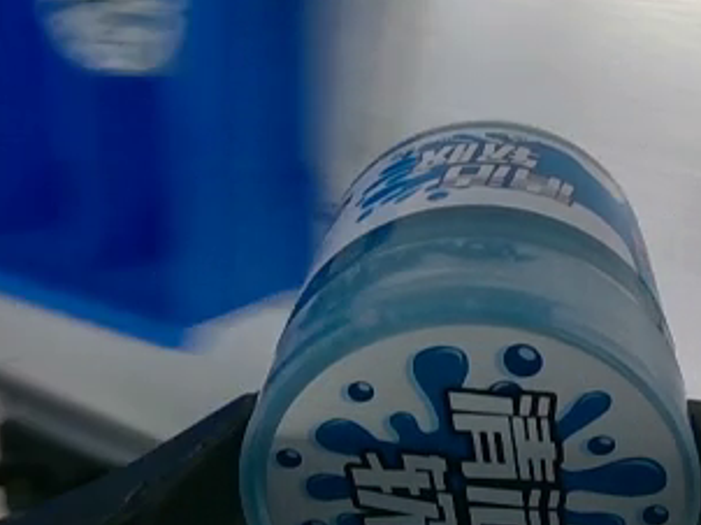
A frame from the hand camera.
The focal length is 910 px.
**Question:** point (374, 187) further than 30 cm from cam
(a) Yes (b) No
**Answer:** b

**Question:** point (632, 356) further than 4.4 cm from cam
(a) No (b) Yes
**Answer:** b

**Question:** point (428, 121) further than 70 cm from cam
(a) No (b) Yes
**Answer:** a

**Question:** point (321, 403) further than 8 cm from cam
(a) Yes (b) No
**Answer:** a

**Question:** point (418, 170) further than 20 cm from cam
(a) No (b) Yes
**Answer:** a

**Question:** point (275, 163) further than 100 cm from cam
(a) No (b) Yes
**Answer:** a

